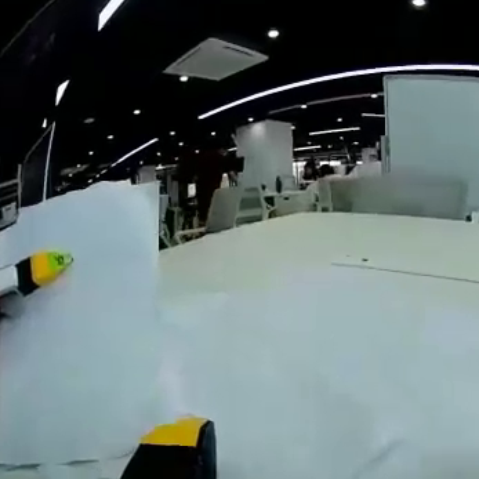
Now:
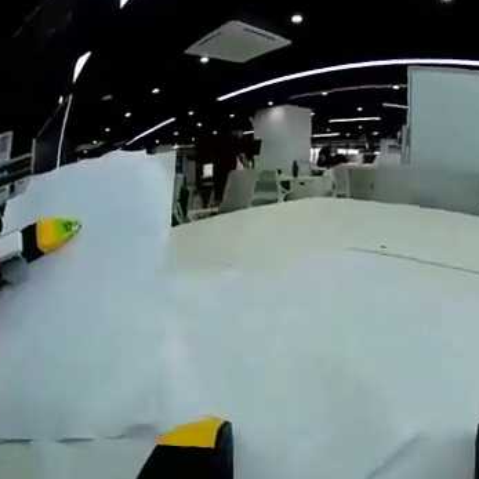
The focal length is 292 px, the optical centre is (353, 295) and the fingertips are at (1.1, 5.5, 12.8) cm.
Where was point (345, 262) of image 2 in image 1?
[328, 279]
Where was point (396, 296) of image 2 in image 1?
[377, 309]
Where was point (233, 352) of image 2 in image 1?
[223, 372]
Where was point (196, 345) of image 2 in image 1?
[188, 368]
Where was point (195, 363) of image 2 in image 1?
[187, 384]
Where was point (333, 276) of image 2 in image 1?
[315, 294]
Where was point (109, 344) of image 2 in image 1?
[107, 370]
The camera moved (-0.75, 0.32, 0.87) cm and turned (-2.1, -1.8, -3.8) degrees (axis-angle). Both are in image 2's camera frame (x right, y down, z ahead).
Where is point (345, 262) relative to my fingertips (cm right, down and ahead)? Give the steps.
In image 1: (328, 279)
Lens distortion: small
Without the rotation = (328, 279) rotated by (2.1, 1.8, 3.8) degrees = (339, 267)
Shift in x = 339 − 345 = -6 px, too small to triangulate
Estimated depth ≈ 35.9 cm
Right of the camera = (x − centre x) × depth ÷ focal length = (345 − 353) × 35.9 ÷ 292 = -1.0 cm
Down from the camera = (y − centre y) × depth ÷ focal length = (262 − 295) × 35.9 ÷ 292 = -4.1 cm
From the fingertips = (right, down, depth) − fingertips = (-1.0, -4.1, 35.9) − (1.1, 5.5, 12.8) = (-2.1, -9.6, 23.1) cm
Would closing now pinch that exact spot? no
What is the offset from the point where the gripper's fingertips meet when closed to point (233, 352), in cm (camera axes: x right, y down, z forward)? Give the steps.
In image 1: (223, 372)
Lens distortion: too large to triangulate
Estimated depth ≈ 18.0 cm
Right of the camera ≈ -8.0 cm
Down from the camera ≈ 3.8 cm
From the fingertips = (right, down, depth) − fingertips = (-8.0, 3.8, 18.0) − (1.1, 5.5, 12.8) = (-9.1, -1.7, 5.2) cm
Would closing now pinch that exact spot? no
